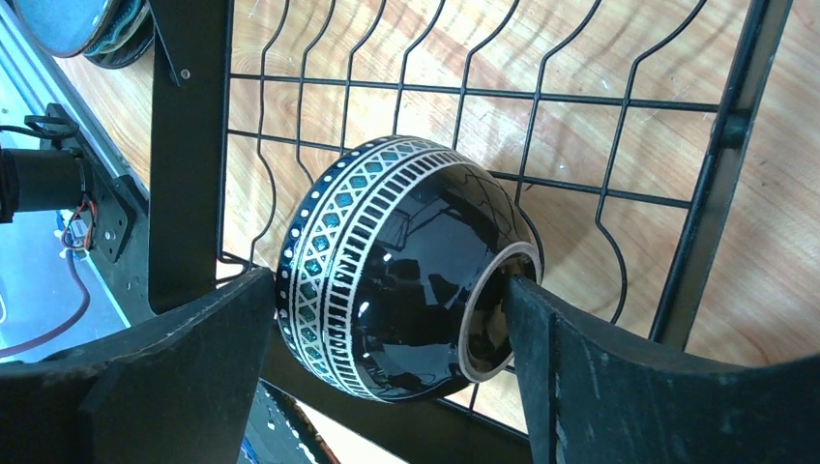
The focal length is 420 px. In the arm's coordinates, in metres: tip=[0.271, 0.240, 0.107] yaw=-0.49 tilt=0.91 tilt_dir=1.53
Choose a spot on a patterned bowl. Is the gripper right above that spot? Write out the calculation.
Patterned bowl: at (408, 241)
Going straight down, the gripper lands at: (389, 279)
Offset right in the image ≈ 0.021 m
Offset up in the image ≈ 0.017 m
Image right, in the arm's axes = (cos(yaw), sin(yaw)) = (cos(-0.49), sin(-0.49)) = (0.882, -0.471)
Image up, in the arm's axes = (-sin(yaw), cos(yaw)) = (0.471, 0.882)
Move = offset right × image right + offset up × image up = 0.021 × (0.882, -0.471) + 0.017 × (0.471, 0.882) = (0.027, 0.005) m
Target = tip + move = (0.271, 0.240) + (0.027, 0.005) = (0.298, 0.245) m
Length of the move = √(0.027² + 0.005²) = 0.027 m
Lined up (within 0.02 m)? 0.027 ≥ 0.02, so no
